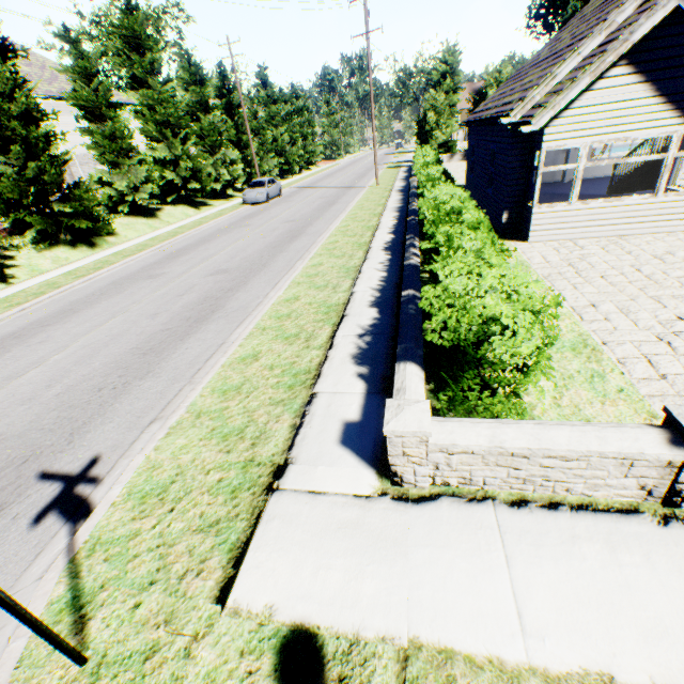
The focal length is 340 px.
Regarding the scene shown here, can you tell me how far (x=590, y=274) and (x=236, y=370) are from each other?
819cm

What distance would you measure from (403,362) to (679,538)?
294 centimetres

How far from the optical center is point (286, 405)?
5.11 m

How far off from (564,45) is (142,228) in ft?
71.8

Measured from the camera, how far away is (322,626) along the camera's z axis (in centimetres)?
271

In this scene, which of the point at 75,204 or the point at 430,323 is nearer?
the point at 430,323

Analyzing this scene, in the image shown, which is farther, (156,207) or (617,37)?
(156,207)

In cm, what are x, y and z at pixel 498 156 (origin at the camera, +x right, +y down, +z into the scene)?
(536, -635, 1172)

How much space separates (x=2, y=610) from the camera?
10.5ft

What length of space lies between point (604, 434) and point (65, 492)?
610 centimetres

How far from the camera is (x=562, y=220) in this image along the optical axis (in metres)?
10.0

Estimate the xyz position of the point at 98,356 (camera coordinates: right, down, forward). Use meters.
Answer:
(-5.35, 0.32, 7.52)

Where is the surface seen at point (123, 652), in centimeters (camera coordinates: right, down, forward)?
(-174, 248, 273)

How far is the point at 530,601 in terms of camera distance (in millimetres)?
2682

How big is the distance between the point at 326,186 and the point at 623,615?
33768mm

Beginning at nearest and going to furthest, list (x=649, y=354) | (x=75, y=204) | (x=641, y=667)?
(x=641, y=667)
(x=649, y=354)
(x=75, y=204)

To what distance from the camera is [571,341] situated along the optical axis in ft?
19.0

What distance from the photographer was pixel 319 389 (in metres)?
5.36

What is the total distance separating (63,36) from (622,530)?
27.7 m

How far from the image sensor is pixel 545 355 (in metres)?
3.54

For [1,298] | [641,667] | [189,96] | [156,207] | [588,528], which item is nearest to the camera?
[641,667]

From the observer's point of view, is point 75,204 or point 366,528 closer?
point 366,528

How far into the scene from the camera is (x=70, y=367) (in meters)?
7.26
